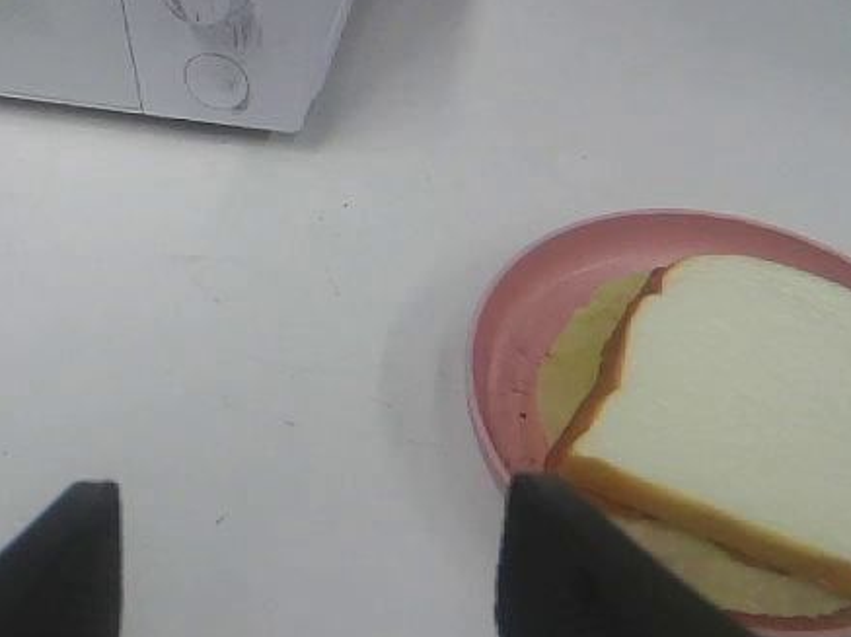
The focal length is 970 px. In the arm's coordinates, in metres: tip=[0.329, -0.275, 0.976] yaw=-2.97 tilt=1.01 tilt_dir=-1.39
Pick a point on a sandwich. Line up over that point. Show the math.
Sandwich: pixel (737, 431)
Where the gripper would land: below the image
Error right in the image ≈ 0.161 m
Error up in the image ≈ 0.130 m
Image right, in the arm's axes = (cos(yaw), sin(yaw)) = (cos(-2.97), sin(-2.97)) = (-0.985, -0.171)
Image up, in the arm's axes = (-sin(yaw), cos(yaw)) = (0.171, -0.985)
Move = error right · image right + error up · image up = 0.161 · (-0.985, -0.171) + 0.130 · (0.171, -0.985) = (-0.136, -0.156) m
Target = tip + move = (0.329, -0.275) + (-0.136, -0.156) = (0.193, -0.431) m
Length of the move = √((-0.136)² + (-0.156)²) = 0.207 m
Lined up before the move (within 0.02 m)? 0.207 ≥ 0.02, so no
